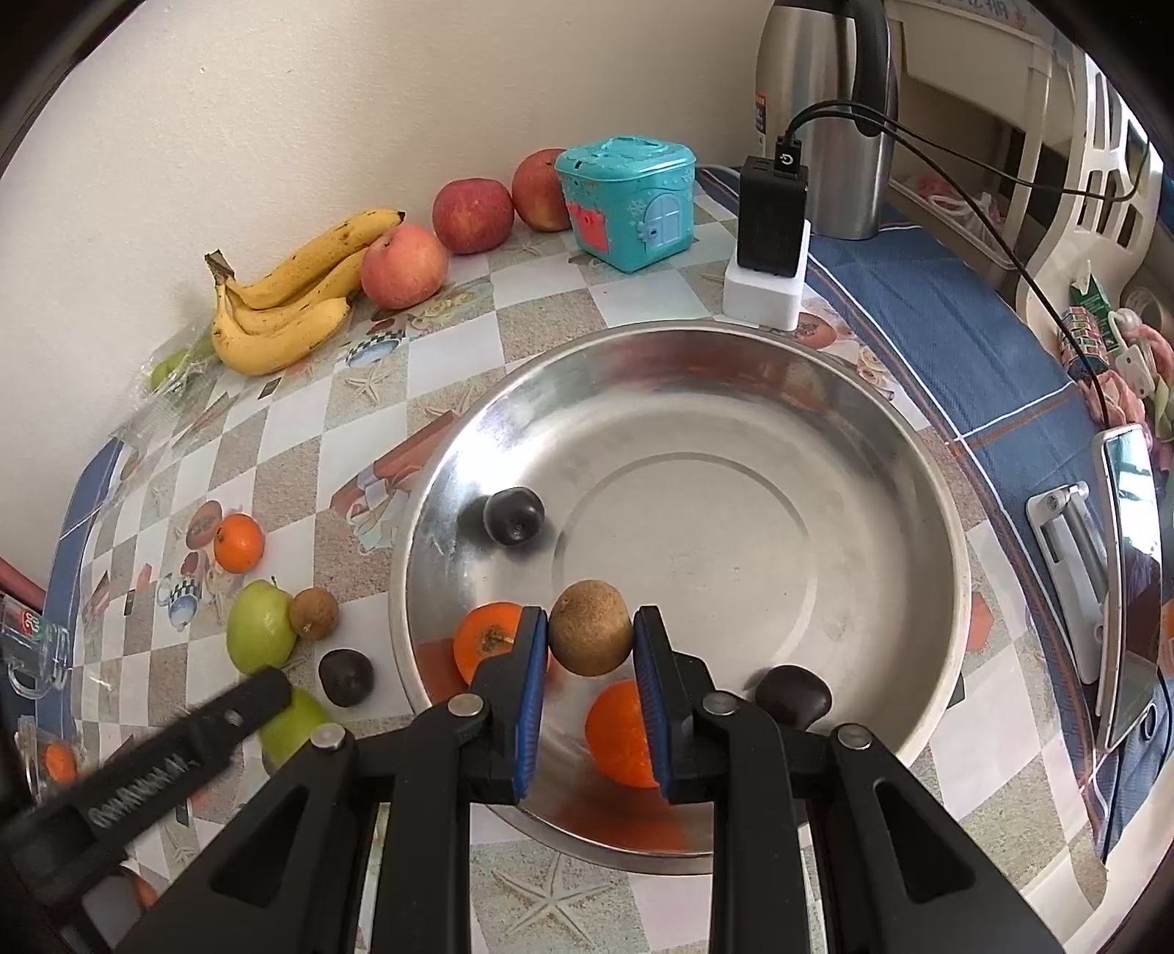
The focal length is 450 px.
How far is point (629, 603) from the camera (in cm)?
17.9
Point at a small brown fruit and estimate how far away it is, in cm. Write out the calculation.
Location: (588, 630)
Edges: (590, 580), (590, 676)
Size in the image = 676 - 580 = 96 px
Real size ≈ 2.5 cm
Depth = focal length * real size / size in the image = 450 * 2.5 / 96 = 11.7 cm
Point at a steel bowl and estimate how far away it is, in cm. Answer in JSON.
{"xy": [727, 475], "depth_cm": 19.9}
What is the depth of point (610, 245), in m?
0.27
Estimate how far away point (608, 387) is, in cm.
21.9
